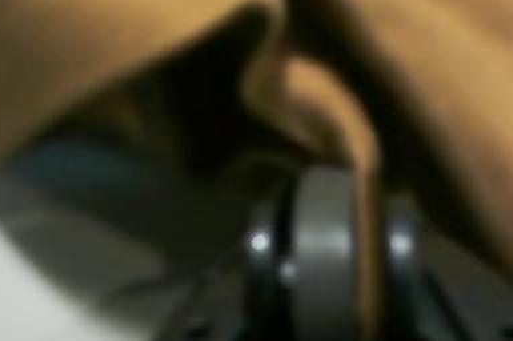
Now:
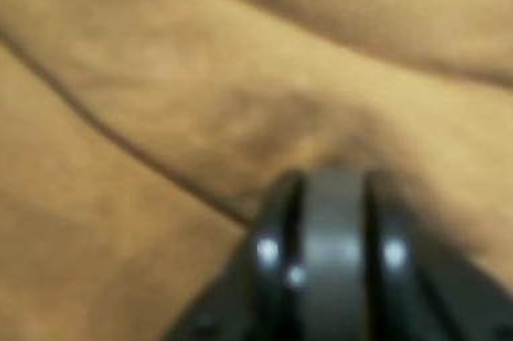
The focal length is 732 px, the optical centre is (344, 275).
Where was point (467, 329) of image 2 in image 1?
on the gripper
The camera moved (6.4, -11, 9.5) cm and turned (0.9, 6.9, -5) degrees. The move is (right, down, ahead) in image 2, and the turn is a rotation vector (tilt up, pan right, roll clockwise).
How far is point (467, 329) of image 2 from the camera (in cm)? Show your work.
In image 1: it moves with the camera, so can't triangulate
Estimated depth: about 8.3 cm
